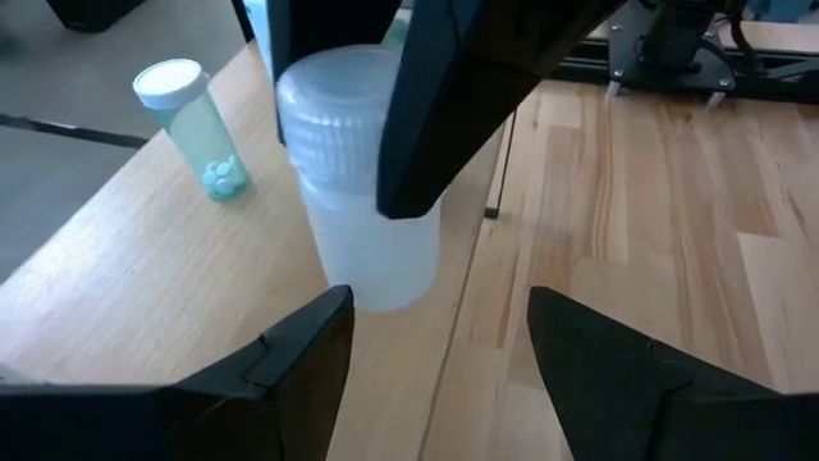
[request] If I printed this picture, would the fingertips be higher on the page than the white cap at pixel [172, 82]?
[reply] No.
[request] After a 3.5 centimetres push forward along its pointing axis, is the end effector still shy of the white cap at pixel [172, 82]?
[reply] Yes.
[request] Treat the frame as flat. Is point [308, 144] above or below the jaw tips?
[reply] In the frame, point [308, 144] is above the jaw tips.
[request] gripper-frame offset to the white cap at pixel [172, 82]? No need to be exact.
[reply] The TCP reaches the white cap at pixel [172, 82] after a tool-frame translation of 11 centimetres to the left, 6 centimetres up and 8 centimetres forward.
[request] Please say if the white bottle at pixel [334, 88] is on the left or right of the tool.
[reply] Left, that's it.
